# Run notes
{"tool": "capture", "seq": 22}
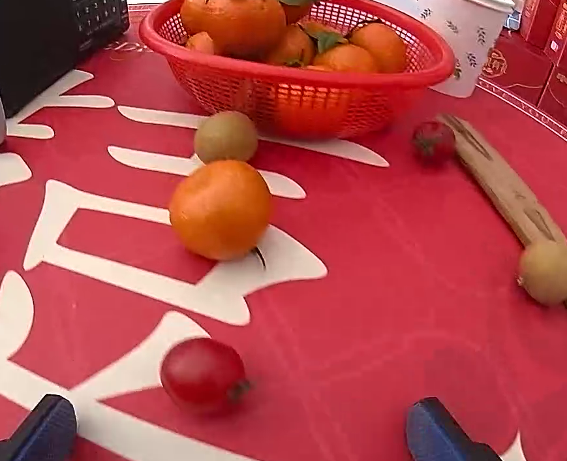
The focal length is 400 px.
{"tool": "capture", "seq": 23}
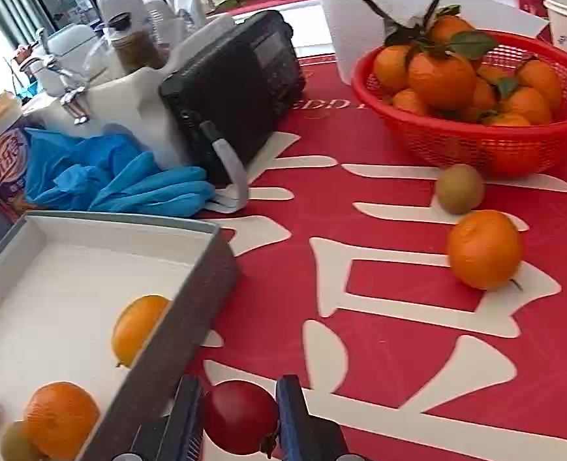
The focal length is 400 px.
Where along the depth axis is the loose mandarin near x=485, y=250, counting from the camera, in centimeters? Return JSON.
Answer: {"result_cm": 15.4}
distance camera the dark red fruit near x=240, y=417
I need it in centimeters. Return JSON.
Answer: {"result_cm": 10.1}
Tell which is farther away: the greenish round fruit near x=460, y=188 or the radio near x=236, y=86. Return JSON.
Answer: {"result": "radio"}
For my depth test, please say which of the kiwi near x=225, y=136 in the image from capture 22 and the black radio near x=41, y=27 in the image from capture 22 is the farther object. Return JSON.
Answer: {"result": "black radio"}
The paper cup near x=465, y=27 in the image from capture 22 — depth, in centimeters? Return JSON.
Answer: {"result_cm": 22.6}
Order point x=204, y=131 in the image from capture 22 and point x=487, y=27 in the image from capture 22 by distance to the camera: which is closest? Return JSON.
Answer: {"result": "point x=204, y=131 in the image from capture 22"}
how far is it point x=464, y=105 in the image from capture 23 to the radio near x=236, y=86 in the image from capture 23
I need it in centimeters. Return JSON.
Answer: {"result_cm": 15.4}
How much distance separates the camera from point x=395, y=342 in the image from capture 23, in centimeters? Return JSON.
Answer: {"result_cm": 16.5}
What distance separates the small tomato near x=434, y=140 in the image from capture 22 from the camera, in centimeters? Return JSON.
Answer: {"result_cm": 19.1}
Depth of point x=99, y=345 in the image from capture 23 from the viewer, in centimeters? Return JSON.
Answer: {"result_cm": 20.5}
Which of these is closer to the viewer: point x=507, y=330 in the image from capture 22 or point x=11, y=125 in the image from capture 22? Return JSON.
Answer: {"result": "point x=507, y=330 in the image from capture 22"}
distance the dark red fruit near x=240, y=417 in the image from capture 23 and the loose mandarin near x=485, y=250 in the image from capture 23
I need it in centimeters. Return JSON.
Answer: {"result_cm": 11.9}
